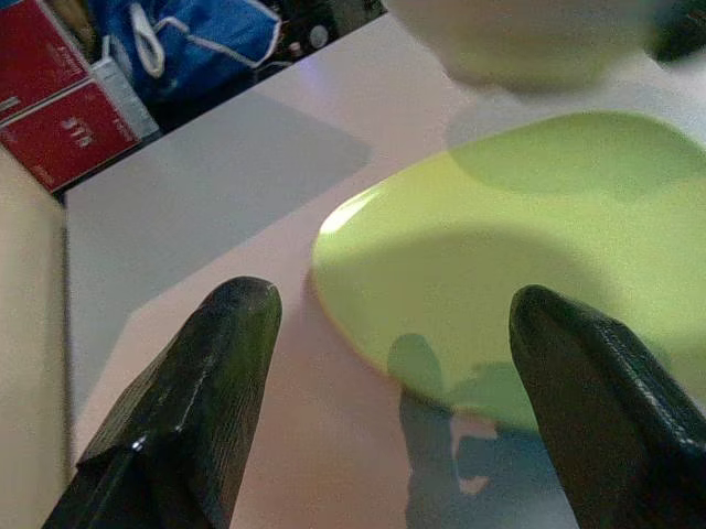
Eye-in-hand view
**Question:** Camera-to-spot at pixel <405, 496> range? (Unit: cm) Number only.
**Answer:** 18.6

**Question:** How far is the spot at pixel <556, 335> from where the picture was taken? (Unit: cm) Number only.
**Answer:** 8.1

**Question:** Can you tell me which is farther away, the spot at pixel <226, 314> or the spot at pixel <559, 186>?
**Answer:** spot at pixel <559, 186>

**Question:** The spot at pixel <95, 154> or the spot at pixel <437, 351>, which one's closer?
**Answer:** spot at pixel <437, 351>

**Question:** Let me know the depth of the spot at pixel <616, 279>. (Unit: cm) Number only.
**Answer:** 22.2

